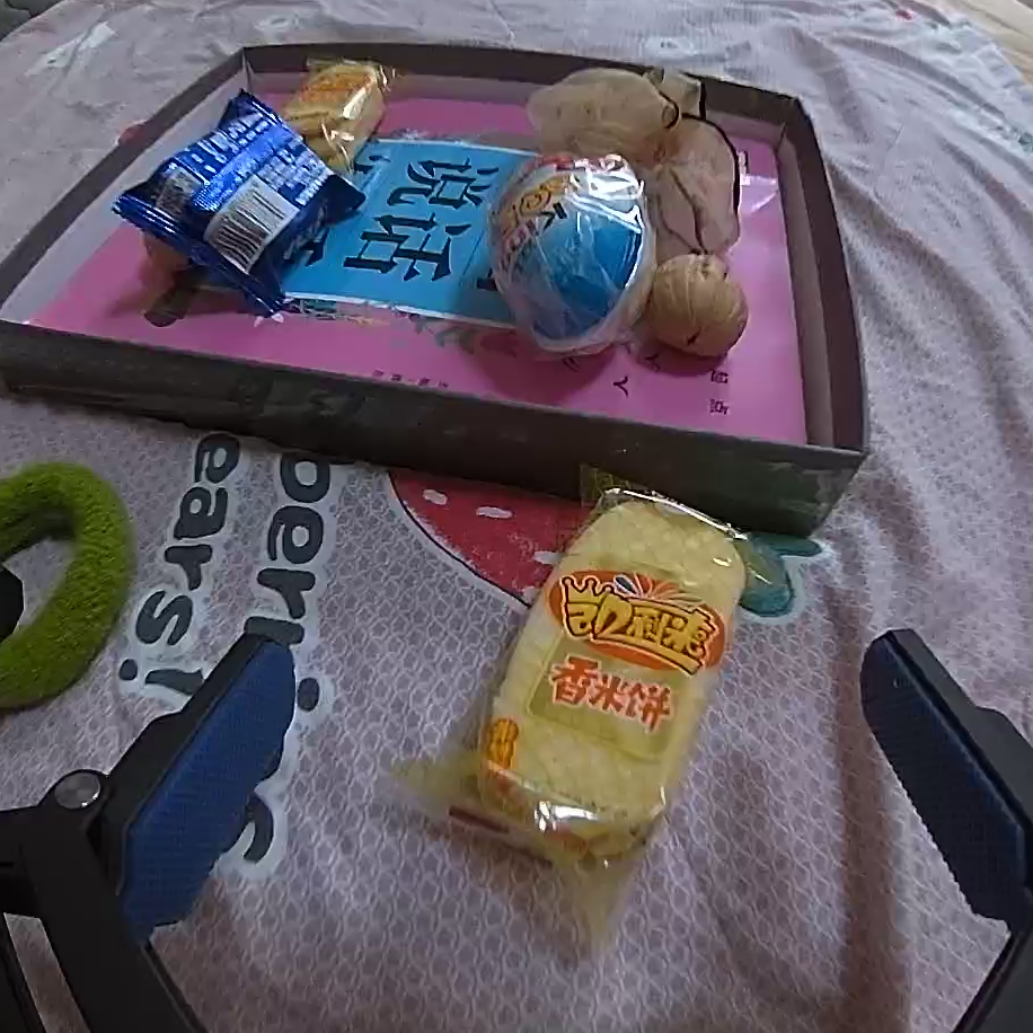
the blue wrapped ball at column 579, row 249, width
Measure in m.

0.046 meters

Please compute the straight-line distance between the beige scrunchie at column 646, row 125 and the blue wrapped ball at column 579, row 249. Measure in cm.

9.1 centimeters

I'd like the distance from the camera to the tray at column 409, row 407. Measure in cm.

16.9 centimeters

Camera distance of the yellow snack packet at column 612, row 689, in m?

0.122 meters

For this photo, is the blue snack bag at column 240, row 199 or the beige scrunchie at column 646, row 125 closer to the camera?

the blue snack bag

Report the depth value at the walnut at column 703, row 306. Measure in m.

0.199 meters

